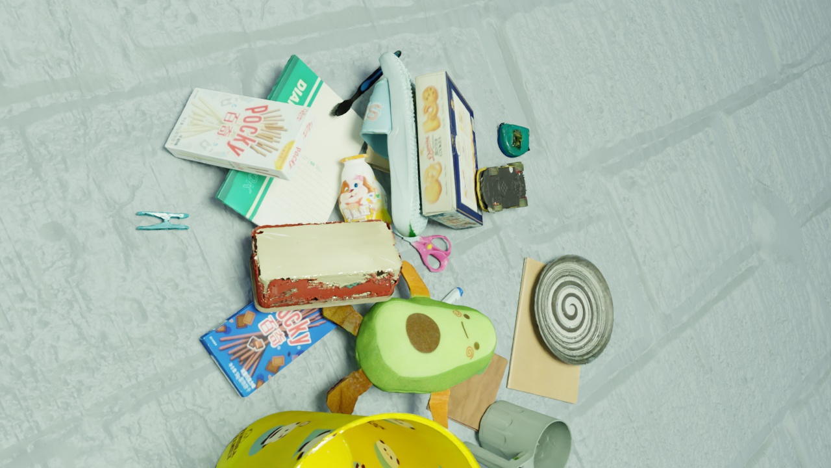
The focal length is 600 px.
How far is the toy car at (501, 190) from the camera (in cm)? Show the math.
Edge pixels: (476, 192), (525, 183)
Physical size across the line of sight ~ 7.4 cm
Size in pixels = sqrt((525 - 476)**2 + (192 - 183)**2) = 50 px
Distance = focal length * physical size / size in pixels = 600 * 7.4 / 50 = 88.8 cm
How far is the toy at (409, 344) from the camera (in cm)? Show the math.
Edge pixels: (326, 318), (488, 318)
Physical size across the line of sight ~ 20.7 cm
Size in pixels = 488 - 326 = 162 px
Distance = focal length * physical size / size in pixels = 600 * 20.7 / 162 = 76.7 cm
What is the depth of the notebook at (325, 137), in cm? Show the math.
Edge pixels: (327, 84), (254, 224)
Physical size across the line of sight ~ 19.8 cm
Size in pixels = sqrt((327 - 254)**2 + (224 - 84)**2) = 158 px
Distance = focal length * physical size / size in pixels = 600 * 19.8 / 158 = 75.2 cm
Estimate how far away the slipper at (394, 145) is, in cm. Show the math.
Edge pixels: (387, 52), (406, 236)
Physical size across the line of sight ~ 24.1 cm
Size in pixels = sqrt((406 - 387)**2 + (236 - 52)**2) = 185 px
Distance = focal length * physical size / size in pixels = 600 * 24.1 / 185 = 78.2 cm
